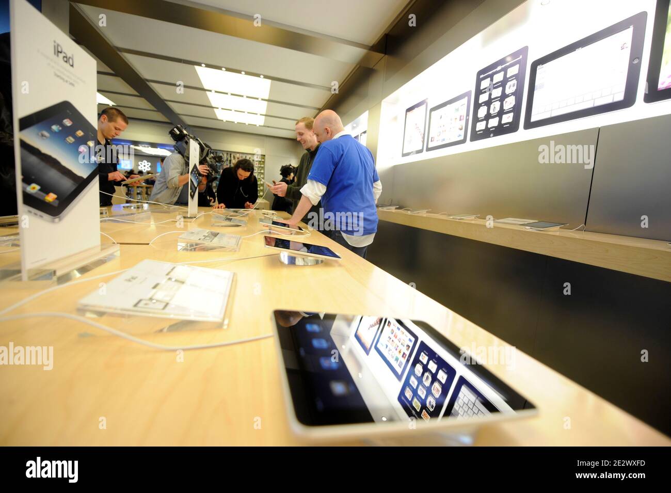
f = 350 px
1. If you stretched a string from the professional video camera at (x=185, y=146) straight to the bald man in blue shirt at (x=342, y=186), how long would it be?
a. 2.91m b. 1.51m c. 0.78m d. 5.60m
b
2. nearer the camera? the person holding black camera at (x=176, y=180) or the bald man in blue shirt at (x=342, y=186)
a. the bald man in blue shirt b. the person holding black camera
a
3. distance camera the acrylic display stand at (x=299, y=259)
a. 1.28m b. 2.77m
a
4. Which of these is closer to the viewer: the professional video camera at (x=185, y=146) or the surface at (x=624, y=340)?
a. the professional video camera at (x=185, y=146) b. the surface at (x=624, y=340)
b
5. Report the depth value at the surface at (x=552, y=95).
a. 2.00m b. 2.88m
a
6. am i right that the surface at (x=462, y=104) is further from camera than the surface at (x=668, y=417)
a. No b. Yes
b
7. Report the point-to-point distance between the acrylic display stand at (x=299, y=259) and the surface at (x=552, y=95).
a. 1.79m b. 3.44m c. 0.49m d. 0.94m
a
8. Report the point-to-point distance between the person holding black camera at (x=176, y=180) and the surface at (x=462, y=104).
a. 0.82m b. 2.32m c. 1.38m d. 0.49m
b
